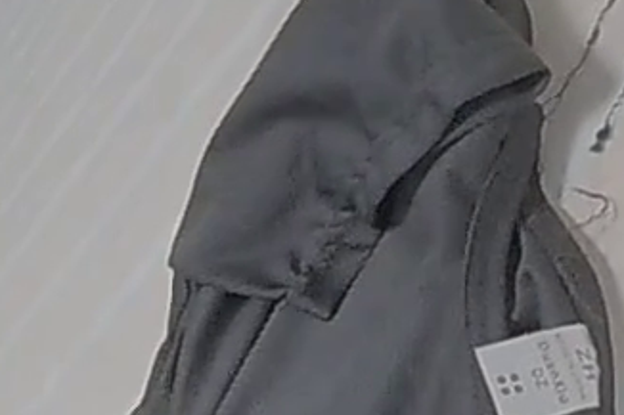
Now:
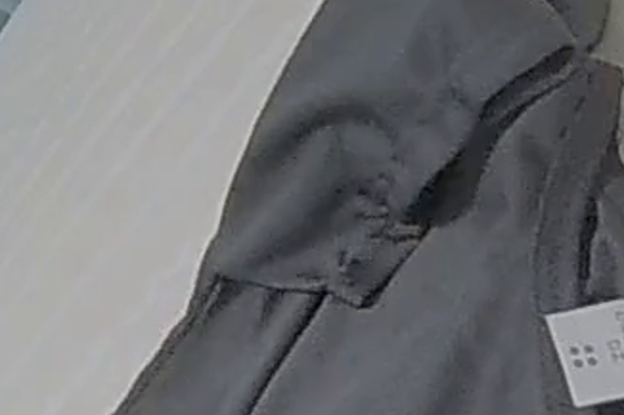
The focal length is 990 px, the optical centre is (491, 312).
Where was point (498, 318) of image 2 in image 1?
[432, 346]
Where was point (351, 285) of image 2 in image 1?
[309, 293]
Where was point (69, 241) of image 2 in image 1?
[20, 269]
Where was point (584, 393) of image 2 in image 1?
out of view
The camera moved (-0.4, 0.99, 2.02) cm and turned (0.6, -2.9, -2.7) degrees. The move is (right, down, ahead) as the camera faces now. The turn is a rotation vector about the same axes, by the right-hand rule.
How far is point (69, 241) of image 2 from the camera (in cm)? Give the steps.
Same point in image 1: (20, 269)
Lens distortion: too large to triangulate
Depth by eye ≈ 60.6 cm
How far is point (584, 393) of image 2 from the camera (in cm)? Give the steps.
Same point in image 1: out of view, so can't triangulate
Depth by eye ≈ 19.7 cm
